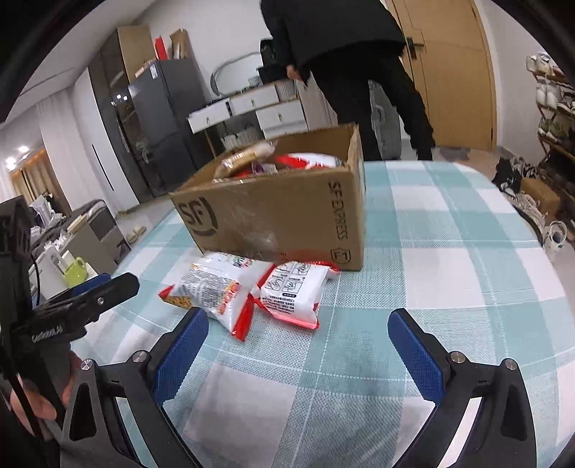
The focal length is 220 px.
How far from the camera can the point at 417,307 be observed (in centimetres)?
17.9

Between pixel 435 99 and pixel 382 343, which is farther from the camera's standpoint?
pixel 435 99

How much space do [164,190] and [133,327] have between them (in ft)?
9.48

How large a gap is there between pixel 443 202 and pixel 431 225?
0.07 metres

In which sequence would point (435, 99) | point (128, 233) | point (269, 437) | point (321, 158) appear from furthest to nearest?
point (128, 233) → point (435, 99) → point (321, 158) → point (269, 437)

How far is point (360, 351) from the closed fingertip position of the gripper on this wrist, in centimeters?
8.1

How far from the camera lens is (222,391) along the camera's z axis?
0.528 ft

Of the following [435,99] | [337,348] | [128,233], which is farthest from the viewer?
[128,233]

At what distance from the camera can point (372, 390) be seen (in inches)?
5.41

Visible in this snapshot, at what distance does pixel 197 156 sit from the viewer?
6.715ft

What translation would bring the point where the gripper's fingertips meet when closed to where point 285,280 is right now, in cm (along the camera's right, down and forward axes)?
(-1.1, -0.8, 7.7)

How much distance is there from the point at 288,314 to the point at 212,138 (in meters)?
2.29

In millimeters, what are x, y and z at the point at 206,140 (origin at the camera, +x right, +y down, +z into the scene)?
(-968, -1201, 2055)

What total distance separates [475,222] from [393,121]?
61.72 inches

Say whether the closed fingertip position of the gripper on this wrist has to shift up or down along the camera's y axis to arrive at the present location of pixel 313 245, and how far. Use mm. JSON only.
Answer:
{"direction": "up", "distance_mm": 41}

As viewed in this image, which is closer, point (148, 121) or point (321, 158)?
point (321, 158)

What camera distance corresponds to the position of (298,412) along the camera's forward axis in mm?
136

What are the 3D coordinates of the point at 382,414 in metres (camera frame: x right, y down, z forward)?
(0.064, 0.122, 0.120)

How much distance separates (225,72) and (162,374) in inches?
104.92

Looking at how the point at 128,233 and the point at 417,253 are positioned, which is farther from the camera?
the point at 128,233

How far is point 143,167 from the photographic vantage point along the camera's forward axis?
2341 mm

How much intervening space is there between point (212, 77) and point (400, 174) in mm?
2514

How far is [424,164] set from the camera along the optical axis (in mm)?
393

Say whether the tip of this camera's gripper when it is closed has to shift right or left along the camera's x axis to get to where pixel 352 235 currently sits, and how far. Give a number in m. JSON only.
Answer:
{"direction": "right", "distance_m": 0.050}

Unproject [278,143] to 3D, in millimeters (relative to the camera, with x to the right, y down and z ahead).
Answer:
(-26, -167, 317)

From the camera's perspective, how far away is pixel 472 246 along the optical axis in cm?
20.7

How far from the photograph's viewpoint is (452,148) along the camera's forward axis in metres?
1.75
